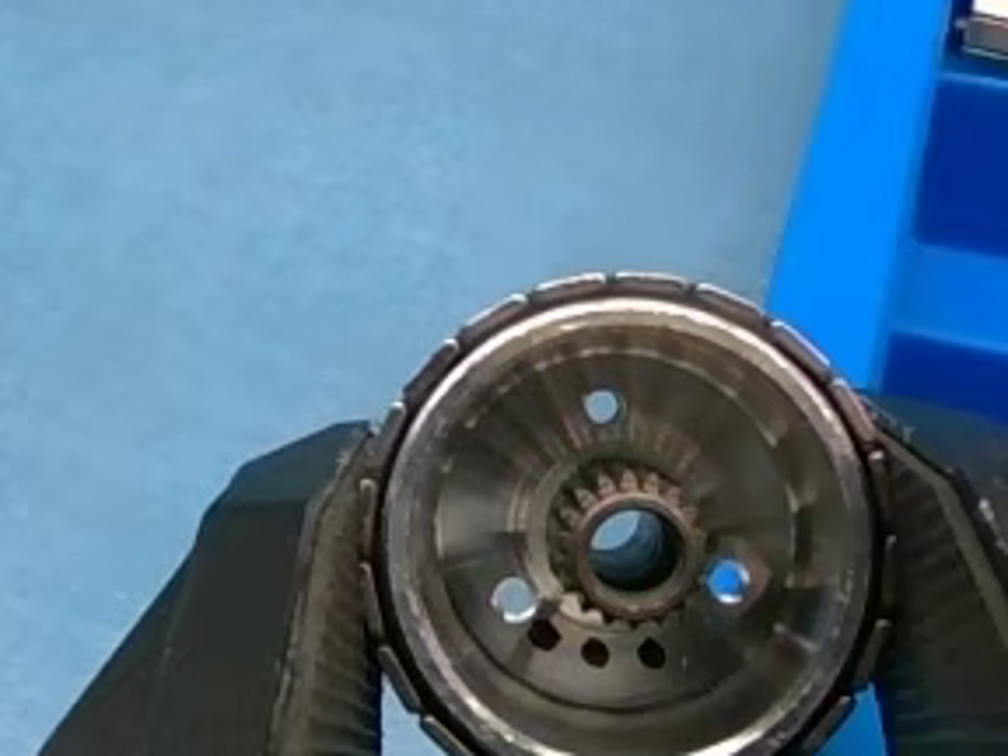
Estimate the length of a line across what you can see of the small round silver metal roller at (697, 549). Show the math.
Real size ≈ 3.3 cm
Endpoints: (372, 549), (880, 549)
Size in pixels = 880 - 372 = 508 px
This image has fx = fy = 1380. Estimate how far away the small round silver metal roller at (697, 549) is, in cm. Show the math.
Distance = focal length × real size / size in pixels = 1380 × 3.3 / 508 = 9.0 cm
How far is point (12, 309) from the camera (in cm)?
23.6
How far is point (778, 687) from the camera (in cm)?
8.8
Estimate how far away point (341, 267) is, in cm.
24.3
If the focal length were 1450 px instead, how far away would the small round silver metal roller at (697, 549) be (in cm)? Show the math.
Distance = focal length × real size / size in pixels = 1450 × 3.3 / 508 = 9.4 cm
